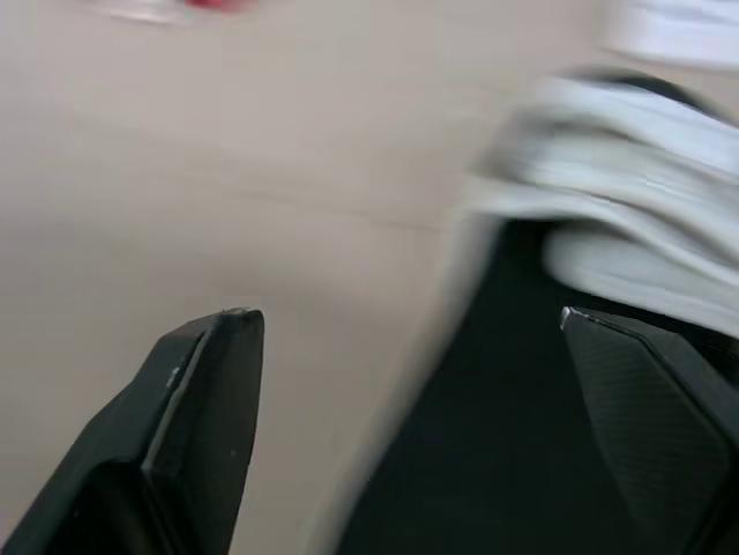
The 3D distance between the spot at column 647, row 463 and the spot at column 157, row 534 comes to 7.5 cm.
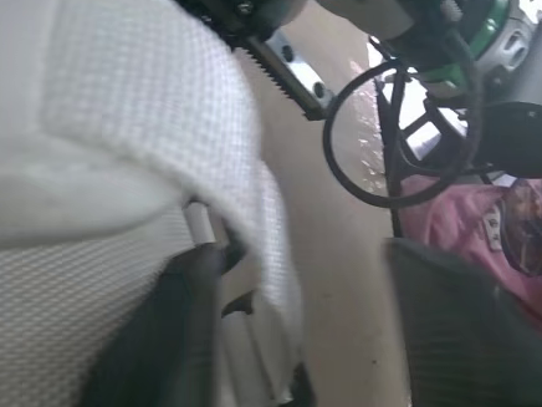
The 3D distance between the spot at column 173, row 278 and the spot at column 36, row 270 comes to 2.9 cm.
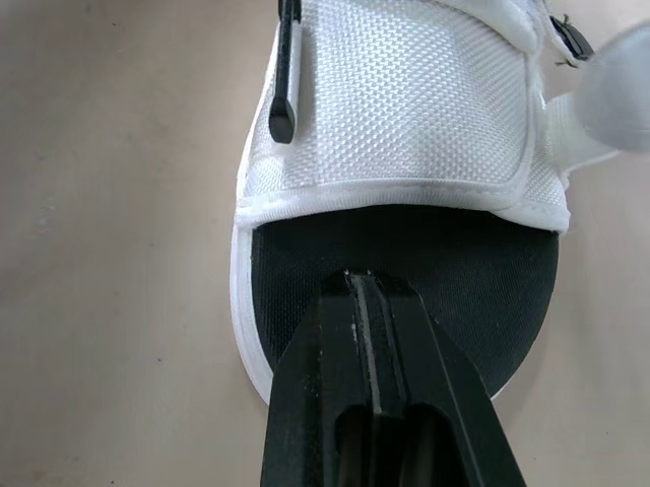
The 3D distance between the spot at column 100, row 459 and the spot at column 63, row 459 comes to 0.7 cm.
